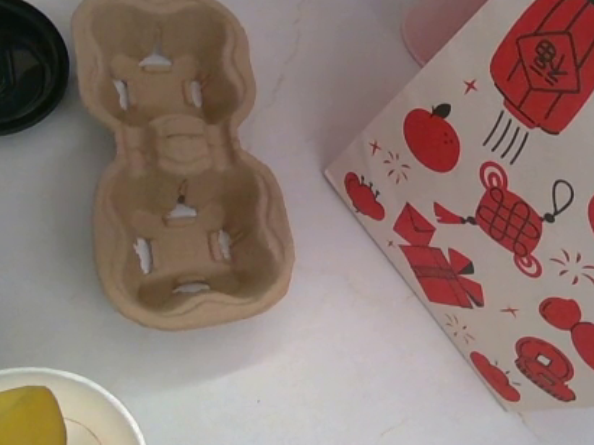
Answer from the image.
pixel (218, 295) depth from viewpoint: 30.6 cm.
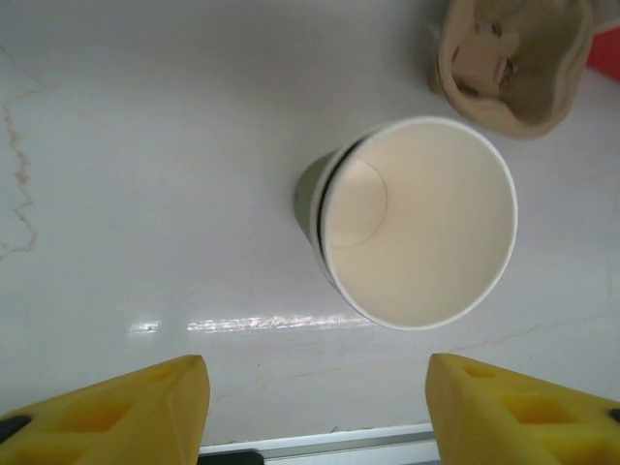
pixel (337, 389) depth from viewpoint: 30.1 cm.
